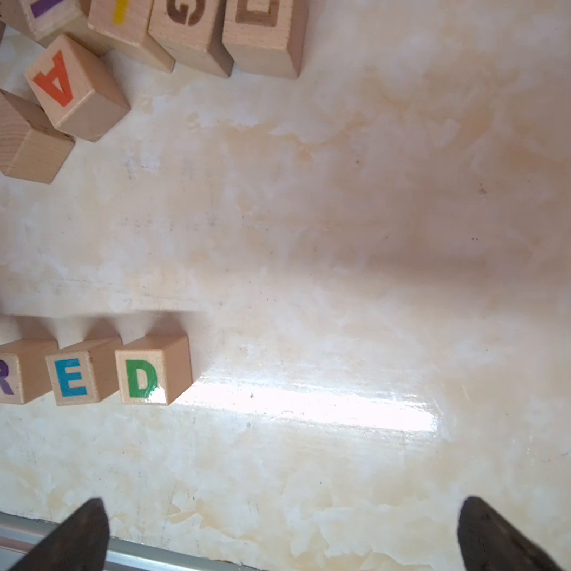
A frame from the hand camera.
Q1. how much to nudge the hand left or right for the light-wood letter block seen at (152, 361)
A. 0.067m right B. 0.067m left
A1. B

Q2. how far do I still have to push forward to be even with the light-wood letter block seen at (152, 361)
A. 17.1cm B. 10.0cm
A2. B

